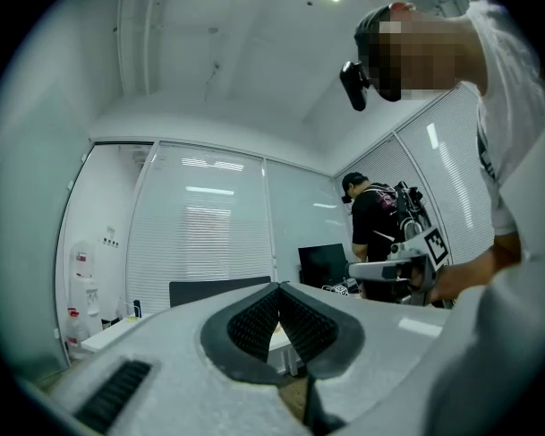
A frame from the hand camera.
Depth to the point at (x=273, y=225), please. (Unit: mm)
Answer:
1410
Depth to the point at (x=156, y=261), please. (Unit: mm)
Answer:
839
Depth to the point at (x=208, y=321), please. (Unit: mm)
Answer:
48
Depth to the point at (x=163, y=303), please. (Unit: mm)
Answer:
751
Depth to the point at (x=370, y=121), please. (Unit: mm)
Answer:
1534
Depth to the point at (x=392, y=153), please. (Unit: mm)
Answer:
1315
What is the true 3D distance from the point at (x=156, y=261) to the point at (x=208, y=321), in mm?
Answer:
1215
